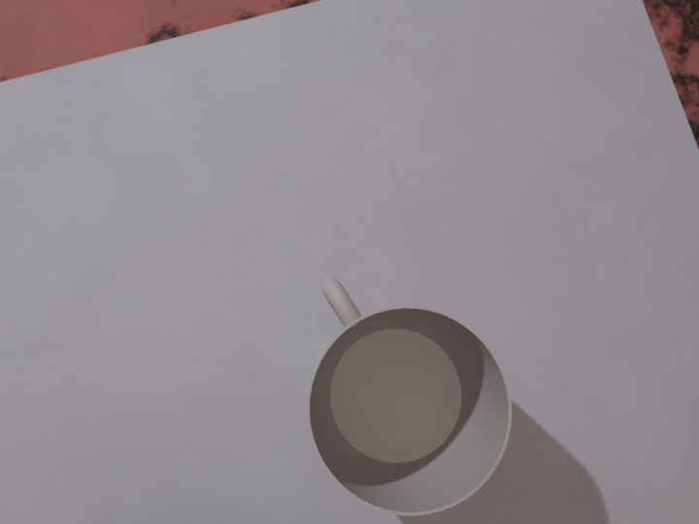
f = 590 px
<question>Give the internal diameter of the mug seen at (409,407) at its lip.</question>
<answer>9.1 centimeters</answer>
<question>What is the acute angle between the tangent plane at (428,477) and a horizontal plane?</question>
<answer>84 degrees</answer>
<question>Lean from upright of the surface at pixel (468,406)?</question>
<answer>10 degrees</answer>
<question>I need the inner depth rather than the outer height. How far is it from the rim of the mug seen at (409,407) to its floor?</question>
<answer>7.9 centimeters</answer>
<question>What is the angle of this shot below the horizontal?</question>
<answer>81 degrees</answer>
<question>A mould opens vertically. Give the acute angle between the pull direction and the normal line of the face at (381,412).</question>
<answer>0 degrees</answer>
